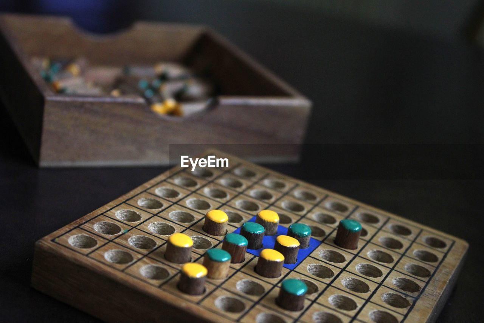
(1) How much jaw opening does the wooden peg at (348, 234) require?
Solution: Close to 10 mm.
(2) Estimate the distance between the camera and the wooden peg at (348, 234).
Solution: It's roughly 400 mm from the lens.
